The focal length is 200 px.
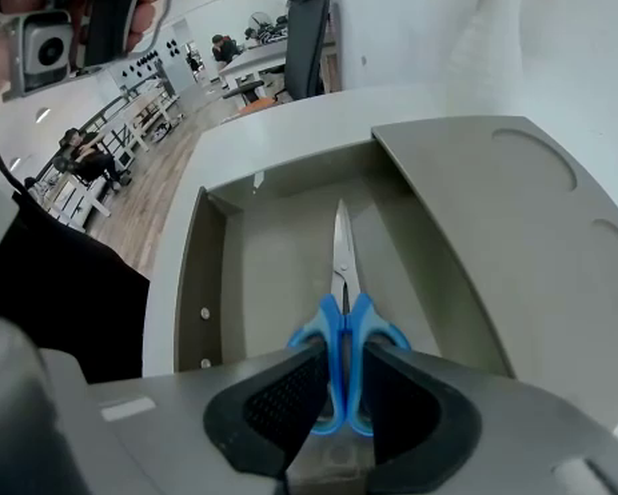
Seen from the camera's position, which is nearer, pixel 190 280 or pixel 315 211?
pixel 190 280

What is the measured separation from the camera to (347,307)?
12.6cm

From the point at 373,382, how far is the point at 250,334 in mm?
87

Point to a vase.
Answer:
(494, 4)

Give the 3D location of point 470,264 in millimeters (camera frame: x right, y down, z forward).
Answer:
(72, 8, 72)

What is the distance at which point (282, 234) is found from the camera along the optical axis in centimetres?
16.9

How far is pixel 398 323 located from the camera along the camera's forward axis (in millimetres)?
113

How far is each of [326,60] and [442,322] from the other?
4.203 ft

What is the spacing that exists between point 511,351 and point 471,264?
0.042 m

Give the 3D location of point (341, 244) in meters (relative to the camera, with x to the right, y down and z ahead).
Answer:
(0.022, -0.002, 0.141)

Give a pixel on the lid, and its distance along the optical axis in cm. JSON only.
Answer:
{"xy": [526, 255], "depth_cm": 6.4}

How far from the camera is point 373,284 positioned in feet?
0.426

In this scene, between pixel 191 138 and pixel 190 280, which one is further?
pixel 191 138

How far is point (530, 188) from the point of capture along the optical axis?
0.079 meters

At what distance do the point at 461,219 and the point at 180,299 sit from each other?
16.6 centimetres

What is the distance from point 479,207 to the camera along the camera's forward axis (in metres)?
0.084

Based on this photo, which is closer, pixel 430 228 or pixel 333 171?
pixel 430 228

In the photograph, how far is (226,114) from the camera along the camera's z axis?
8.488ft

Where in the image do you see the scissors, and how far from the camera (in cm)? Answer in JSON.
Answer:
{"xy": [341, 296], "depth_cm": 12.9}

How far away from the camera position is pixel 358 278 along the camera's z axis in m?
0.135

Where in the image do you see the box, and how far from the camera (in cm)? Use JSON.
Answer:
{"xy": [258, 255], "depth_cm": 16.5}
